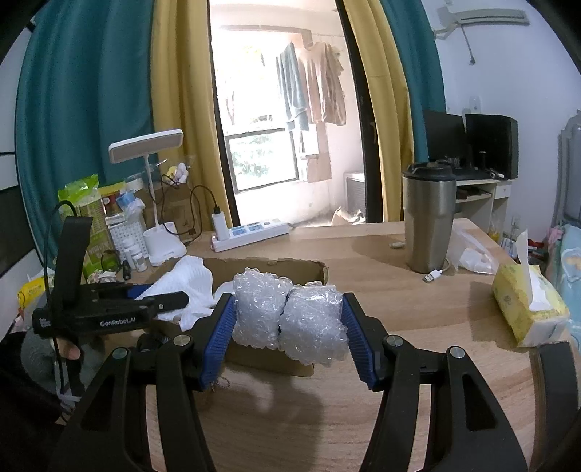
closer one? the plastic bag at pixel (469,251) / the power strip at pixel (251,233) That would be the plastic bag.
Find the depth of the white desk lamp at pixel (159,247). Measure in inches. 19.7in from the camera.
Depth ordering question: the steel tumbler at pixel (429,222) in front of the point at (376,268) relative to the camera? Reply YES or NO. YES
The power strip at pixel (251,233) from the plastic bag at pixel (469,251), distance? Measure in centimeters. Roughly 45.1cm in a straight line.
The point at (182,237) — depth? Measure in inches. It's 23.2in away.
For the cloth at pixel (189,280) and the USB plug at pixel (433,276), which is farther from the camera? The USB plug sits farther back.
